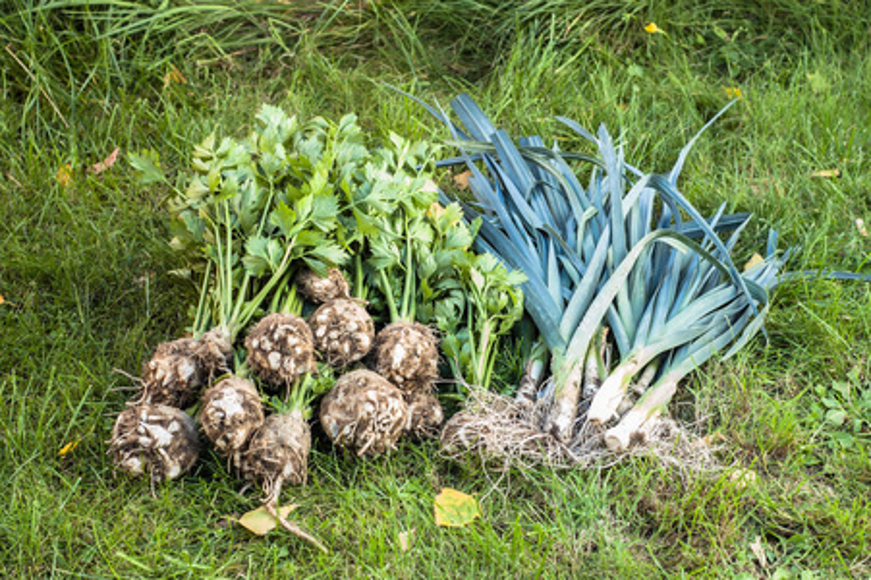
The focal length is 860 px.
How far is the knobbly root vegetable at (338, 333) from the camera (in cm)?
230.1
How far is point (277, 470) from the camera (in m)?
2.137
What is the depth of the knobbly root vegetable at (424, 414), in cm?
236.7
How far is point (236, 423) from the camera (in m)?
2.117
